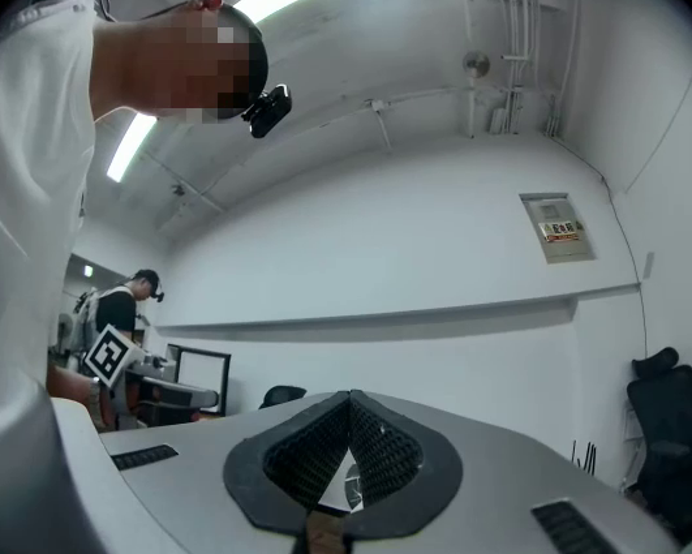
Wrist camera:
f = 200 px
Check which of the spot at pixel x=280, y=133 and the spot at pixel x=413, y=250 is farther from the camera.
the spot at pixel x=280, y=133

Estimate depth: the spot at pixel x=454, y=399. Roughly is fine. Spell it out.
ninety-one centimetres

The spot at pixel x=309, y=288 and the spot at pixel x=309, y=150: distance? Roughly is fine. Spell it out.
one hundred forty-five centimetres

